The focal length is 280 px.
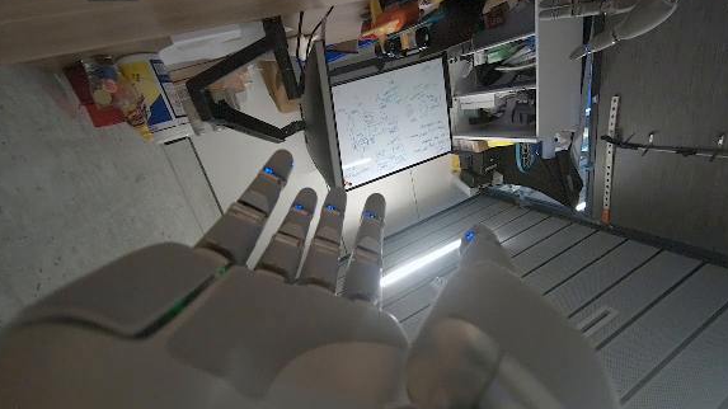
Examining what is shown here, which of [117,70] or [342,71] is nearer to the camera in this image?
[117,70]

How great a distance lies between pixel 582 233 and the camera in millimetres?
2254

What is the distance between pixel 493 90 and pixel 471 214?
1.17 meters

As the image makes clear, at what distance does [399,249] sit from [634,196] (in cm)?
180.3

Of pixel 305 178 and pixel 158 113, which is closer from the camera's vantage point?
pixel 158 113

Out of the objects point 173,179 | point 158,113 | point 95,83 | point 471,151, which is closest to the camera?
point 95,83

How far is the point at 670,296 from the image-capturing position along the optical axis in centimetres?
156.4

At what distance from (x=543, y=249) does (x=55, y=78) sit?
272.4 centimetres

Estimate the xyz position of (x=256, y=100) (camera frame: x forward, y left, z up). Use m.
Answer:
(2.023, 0.753, 0.665)

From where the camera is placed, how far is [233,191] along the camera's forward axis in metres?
2.28

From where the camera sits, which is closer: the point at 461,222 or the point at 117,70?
the point at 117,70

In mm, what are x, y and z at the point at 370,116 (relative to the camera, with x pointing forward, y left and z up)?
(2314, -54, 658)

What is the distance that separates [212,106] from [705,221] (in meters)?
2.65

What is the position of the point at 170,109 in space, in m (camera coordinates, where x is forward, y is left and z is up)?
(0.828, 0.548, 0.247)

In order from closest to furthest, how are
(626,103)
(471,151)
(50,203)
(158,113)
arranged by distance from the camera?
(50,203), (158,113), (626,103), (471,151)

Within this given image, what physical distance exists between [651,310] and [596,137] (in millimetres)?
1147

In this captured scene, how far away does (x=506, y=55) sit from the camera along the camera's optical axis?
83.54 inches

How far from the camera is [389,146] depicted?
2443mm

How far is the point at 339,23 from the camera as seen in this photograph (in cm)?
100.8

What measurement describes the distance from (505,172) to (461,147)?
1.555ft

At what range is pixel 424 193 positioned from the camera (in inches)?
115.98

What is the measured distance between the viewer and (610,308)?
159.5 centimetres

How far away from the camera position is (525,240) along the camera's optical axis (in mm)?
2356
